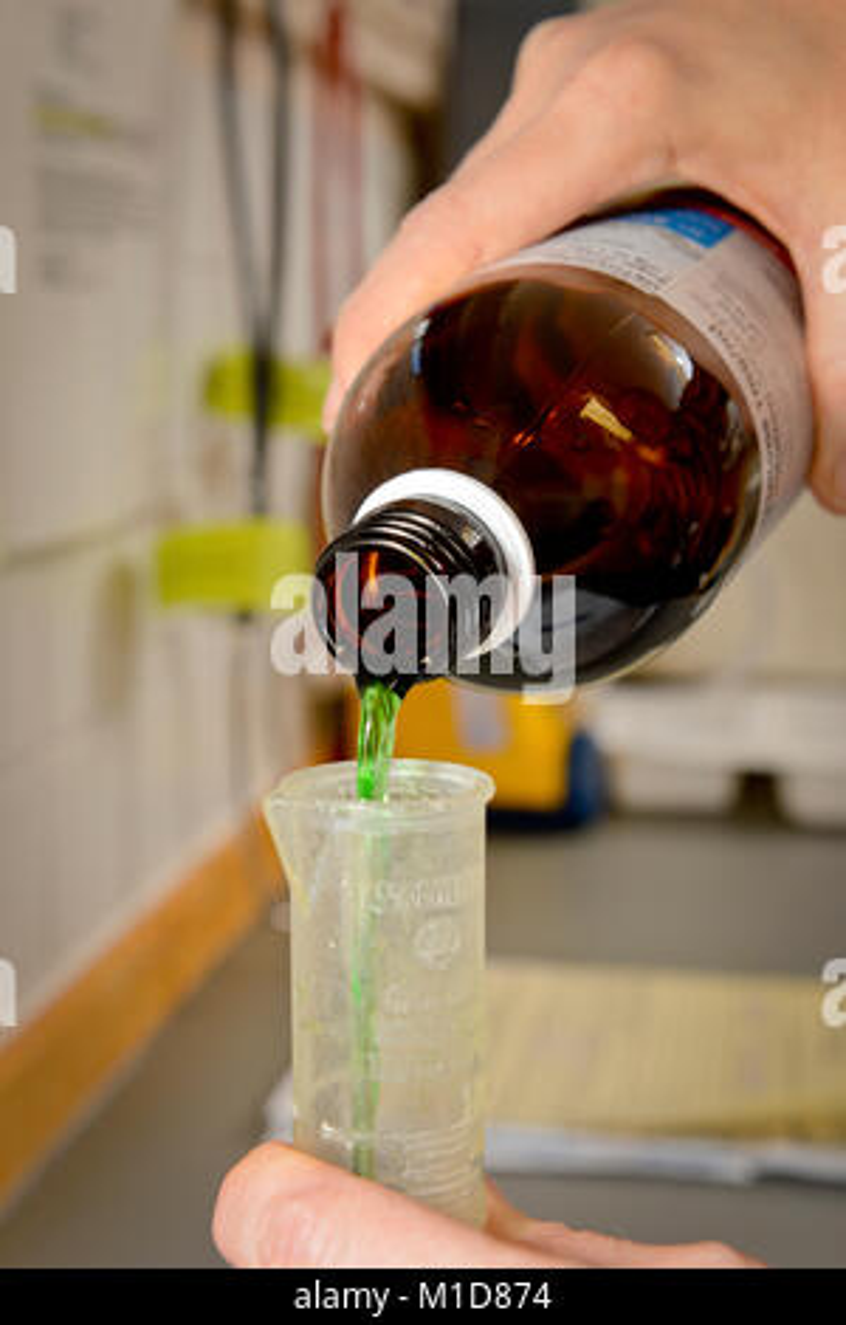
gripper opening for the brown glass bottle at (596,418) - 77 mm.
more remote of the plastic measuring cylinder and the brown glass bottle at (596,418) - The brown glass bottle.
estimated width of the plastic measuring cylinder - 31 mm.
